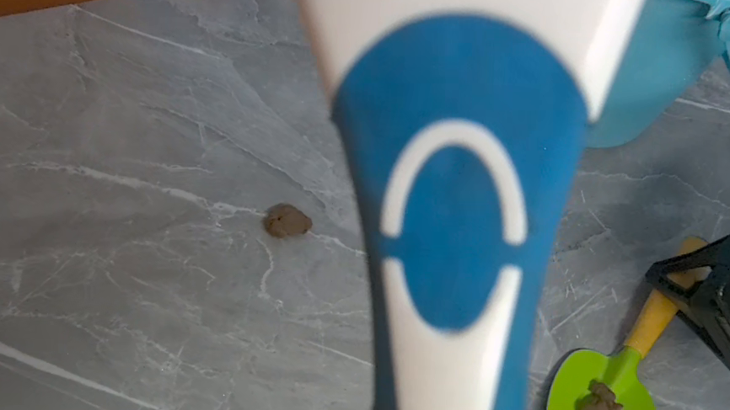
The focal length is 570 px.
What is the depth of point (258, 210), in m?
0.400
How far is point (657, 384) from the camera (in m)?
0.417
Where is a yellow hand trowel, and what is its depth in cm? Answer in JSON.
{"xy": [596, 389], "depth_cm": 37.6}
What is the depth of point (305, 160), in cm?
42.5
